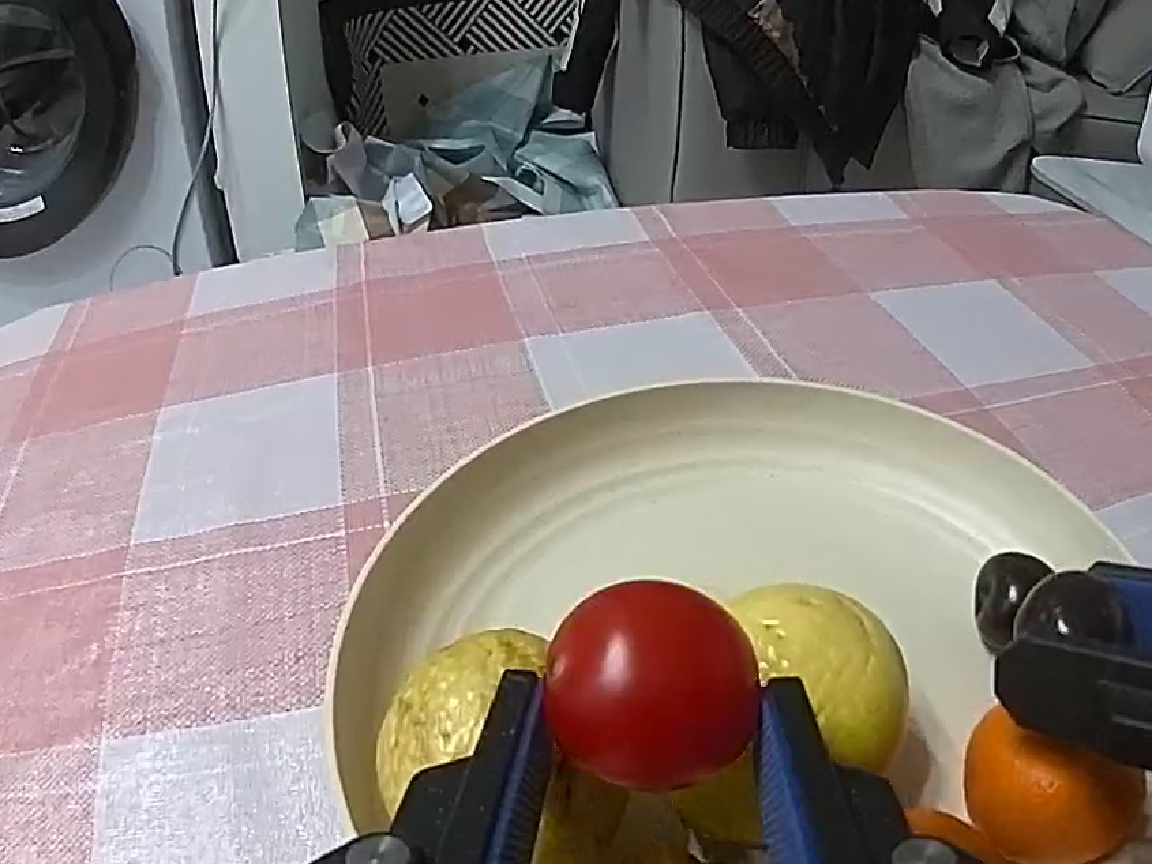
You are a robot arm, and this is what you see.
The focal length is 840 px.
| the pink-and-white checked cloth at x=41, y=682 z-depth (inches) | 7.2 |
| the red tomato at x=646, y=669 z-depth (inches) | 4.2 |
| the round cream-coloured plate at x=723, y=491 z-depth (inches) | 9.4 |
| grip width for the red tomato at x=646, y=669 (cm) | 2.9 |
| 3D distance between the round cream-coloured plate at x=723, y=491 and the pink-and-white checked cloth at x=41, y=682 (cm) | 20.5 |
